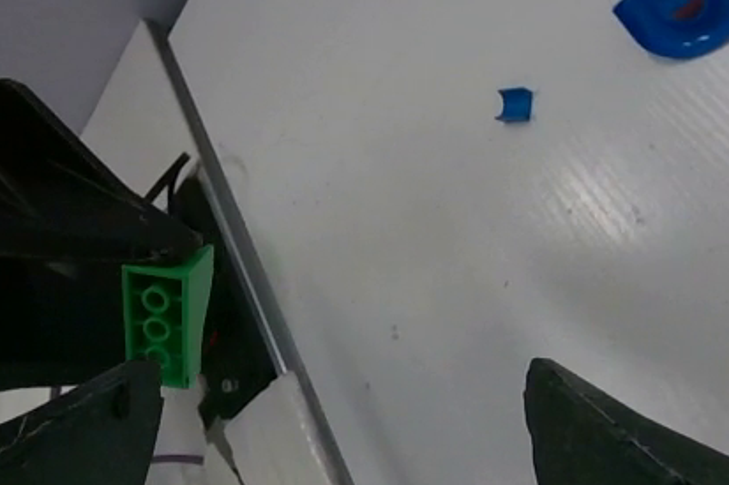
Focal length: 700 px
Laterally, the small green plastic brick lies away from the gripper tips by 4.1 centimeters to the left.
